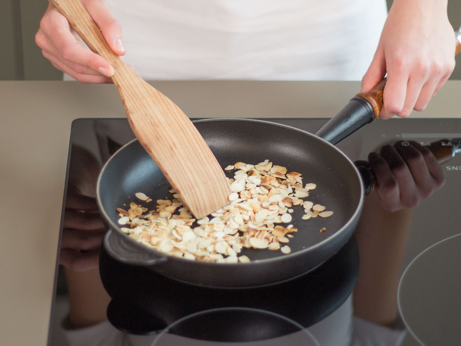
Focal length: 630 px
The length of the pan rim is about 23.2cm.
Relative to the camera, the pan rim sits at a depth of 52.3cm.
